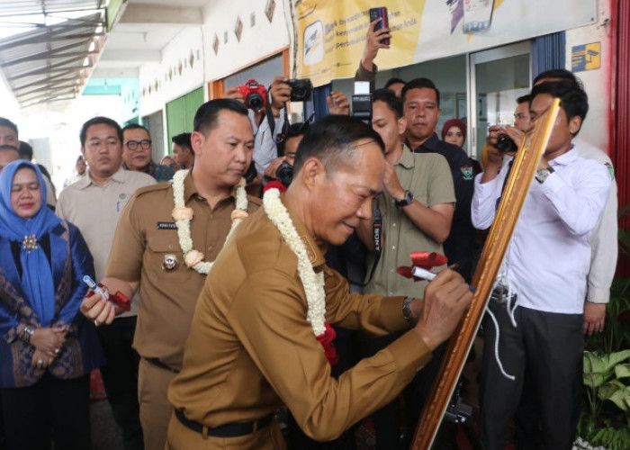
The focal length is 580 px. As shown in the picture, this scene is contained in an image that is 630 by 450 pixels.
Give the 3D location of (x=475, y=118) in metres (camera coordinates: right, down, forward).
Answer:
(1.32, -0.88, 4.73)

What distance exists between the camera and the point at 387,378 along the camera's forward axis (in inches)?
51.3

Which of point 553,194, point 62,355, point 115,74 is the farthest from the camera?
point 115,74

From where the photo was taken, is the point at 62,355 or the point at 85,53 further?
the point at 85,53

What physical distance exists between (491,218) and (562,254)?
0.38 m

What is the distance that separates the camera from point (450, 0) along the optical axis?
4270mm

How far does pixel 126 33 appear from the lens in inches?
495

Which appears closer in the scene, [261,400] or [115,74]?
[261,400]

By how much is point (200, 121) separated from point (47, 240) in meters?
1.05

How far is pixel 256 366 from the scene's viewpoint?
1444 mm

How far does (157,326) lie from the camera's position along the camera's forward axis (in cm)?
220

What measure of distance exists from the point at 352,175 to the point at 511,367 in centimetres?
152

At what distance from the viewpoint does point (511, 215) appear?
4.64 ft

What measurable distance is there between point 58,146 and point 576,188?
133 feet

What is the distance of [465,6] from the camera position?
4.13 metres

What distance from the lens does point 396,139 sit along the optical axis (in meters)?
2.62

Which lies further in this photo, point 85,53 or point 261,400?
point 85,53

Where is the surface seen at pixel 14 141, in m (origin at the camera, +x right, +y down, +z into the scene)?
(-2.14, -0.59, 4.11)

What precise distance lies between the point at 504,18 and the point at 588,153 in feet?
4.76

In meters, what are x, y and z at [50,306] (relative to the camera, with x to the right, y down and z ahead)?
(-1.23, 0.38, 2.68)

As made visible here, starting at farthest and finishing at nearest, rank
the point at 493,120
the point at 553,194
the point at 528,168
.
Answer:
the point at 493,120 > the point at 553,194 > the point at 528,168

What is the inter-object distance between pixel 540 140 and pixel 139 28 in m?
12.2

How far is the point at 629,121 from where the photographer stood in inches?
126
